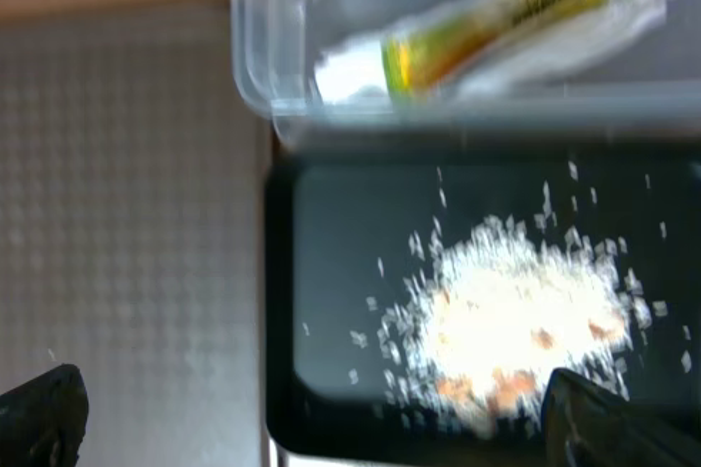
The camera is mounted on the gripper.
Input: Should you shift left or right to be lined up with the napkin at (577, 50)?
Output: right
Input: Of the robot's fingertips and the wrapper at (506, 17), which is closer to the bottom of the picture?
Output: the robot's fingertips
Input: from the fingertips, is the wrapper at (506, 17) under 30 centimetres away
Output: yes
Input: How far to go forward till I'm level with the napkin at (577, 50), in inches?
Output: 8.1 inches
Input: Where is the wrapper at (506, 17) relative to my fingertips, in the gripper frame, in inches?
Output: 4.0 inches to the right; 3.0 inches up; 7.7 inches forward
